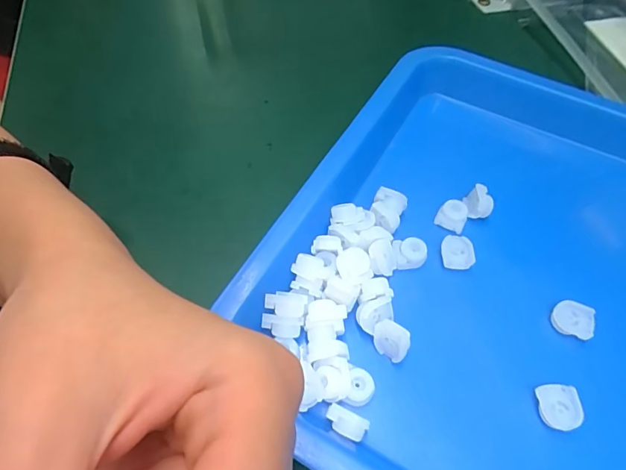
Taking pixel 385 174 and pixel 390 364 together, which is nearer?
pixel 390 364

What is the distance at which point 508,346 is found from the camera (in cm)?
21.6

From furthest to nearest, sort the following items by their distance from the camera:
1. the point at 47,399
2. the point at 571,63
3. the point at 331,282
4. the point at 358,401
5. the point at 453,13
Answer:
the point at 453,13, the point at 571,63, the point at 331,282, the point at 358,401, the point at 47,399

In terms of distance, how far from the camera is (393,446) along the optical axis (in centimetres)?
18.3

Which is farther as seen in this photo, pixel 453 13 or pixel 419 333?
pixel 453 13

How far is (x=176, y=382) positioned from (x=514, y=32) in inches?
16.97

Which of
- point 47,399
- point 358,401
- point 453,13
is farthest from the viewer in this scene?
point 453,13

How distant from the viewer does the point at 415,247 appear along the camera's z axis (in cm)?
23.1

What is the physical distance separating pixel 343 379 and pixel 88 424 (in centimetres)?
12.2

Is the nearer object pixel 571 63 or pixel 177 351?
pixel 177 351

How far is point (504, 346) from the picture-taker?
8.50 inches

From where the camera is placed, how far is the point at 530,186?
29.6cm

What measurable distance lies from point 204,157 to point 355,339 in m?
0.385

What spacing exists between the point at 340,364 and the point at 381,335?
2.5 centimetres

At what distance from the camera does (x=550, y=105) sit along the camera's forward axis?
11.38 inches

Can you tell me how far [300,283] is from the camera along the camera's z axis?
208 mm

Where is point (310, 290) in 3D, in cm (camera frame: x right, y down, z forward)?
(-0.1, 2.7, 20.7)

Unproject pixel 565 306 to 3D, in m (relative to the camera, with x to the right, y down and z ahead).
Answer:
(0.127, 0.036, 0.214)

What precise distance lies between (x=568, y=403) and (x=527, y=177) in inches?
6.42

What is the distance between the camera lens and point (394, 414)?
19.2 centimetres

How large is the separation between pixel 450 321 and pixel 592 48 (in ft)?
1.004

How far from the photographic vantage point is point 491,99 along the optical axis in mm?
300

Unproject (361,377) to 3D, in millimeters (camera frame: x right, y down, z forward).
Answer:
(22, 64, 190)
